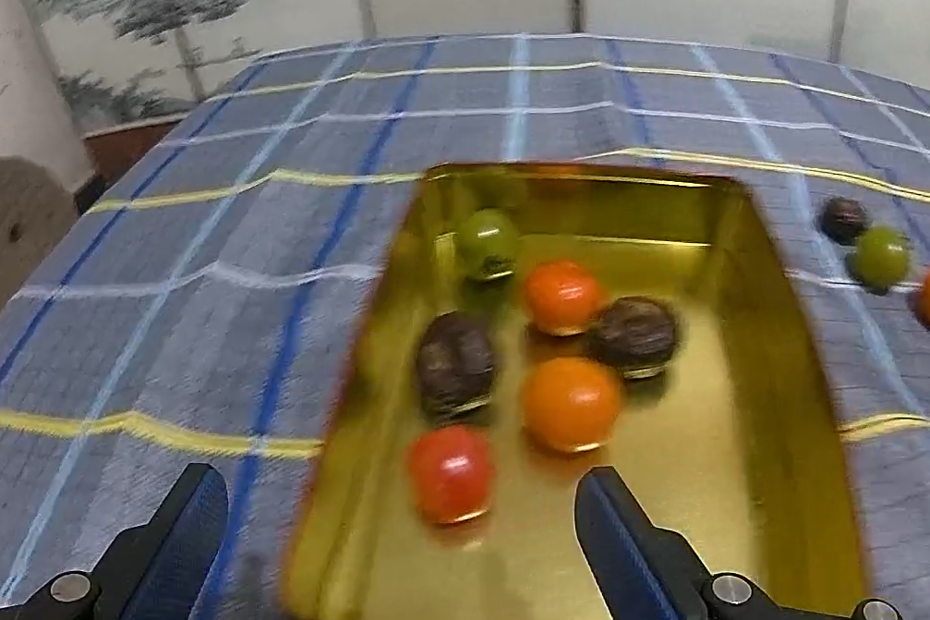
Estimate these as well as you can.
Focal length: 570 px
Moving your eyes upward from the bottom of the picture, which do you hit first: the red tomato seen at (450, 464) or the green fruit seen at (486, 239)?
the red tomato
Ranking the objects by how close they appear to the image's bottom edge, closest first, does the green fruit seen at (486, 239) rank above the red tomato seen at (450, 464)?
no
